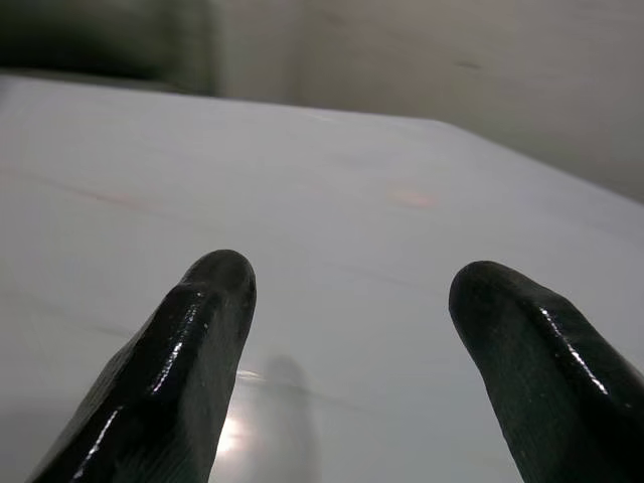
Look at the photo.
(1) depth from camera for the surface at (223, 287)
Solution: 3.2 inches.
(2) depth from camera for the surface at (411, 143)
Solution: 29.9 inches.
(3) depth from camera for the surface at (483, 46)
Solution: 38.4 inches.
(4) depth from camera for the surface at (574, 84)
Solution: 33.8 inches.
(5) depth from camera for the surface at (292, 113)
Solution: 30.2 inches.
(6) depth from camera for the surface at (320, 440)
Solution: 6.9 inches.
